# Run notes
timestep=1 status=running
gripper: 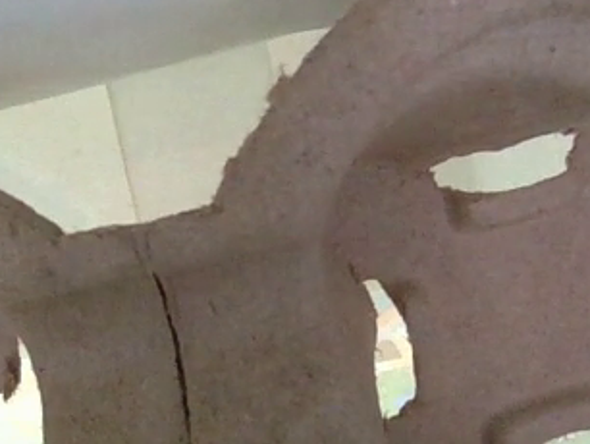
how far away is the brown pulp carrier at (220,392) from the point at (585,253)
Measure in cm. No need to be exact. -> 5 cm
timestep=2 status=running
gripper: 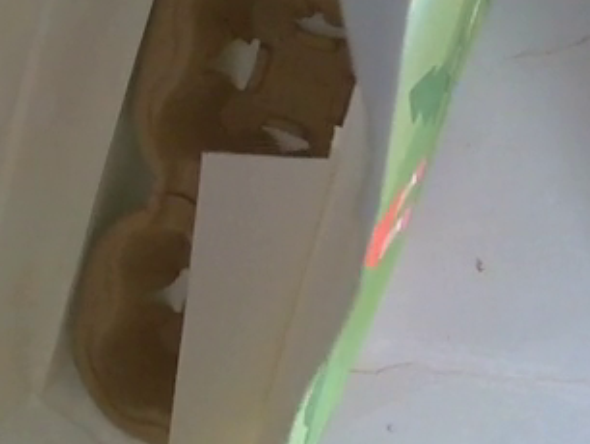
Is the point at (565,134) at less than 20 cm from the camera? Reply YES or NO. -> NO
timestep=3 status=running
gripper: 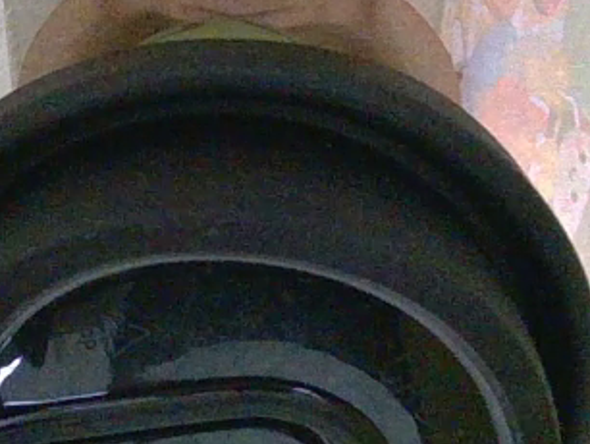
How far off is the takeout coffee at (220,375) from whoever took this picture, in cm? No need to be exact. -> 7 cm
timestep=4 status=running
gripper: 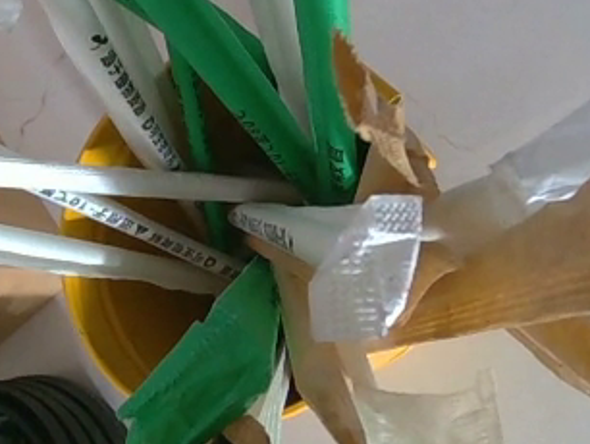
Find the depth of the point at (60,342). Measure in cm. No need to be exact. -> 32 cm
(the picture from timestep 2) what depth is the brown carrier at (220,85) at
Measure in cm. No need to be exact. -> 32 cm
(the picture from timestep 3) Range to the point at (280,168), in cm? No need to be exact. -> 7 cm
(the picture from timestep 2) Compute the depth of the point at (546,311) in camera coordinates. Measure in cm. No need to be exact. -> 31 cm
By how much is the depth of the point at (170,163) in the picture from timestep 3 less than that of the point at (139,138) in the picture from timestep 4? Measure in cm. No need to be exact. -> 11 cm
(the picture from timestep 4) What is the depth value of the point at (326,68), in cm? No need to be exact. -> 15 cm
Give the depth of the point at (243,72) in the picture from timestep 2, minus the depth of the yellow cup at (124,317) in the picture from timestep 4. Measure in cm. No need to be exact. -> 11 cm
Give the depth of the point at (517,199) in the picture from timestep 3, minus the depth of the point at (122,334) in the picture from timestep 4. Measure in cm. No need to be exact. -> -12 cm
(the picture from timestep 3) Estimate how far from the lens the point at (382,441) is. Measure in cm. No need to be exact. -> 8 cm
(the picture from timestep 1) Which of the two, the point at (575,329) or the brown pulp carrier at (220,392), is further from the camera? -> the point at (575,329)
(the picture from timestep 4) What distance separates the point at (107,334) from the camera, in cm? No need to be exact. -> 20 cm
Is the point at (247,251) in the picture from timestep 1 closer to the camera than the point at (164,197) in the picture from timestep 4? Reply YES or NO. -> YES
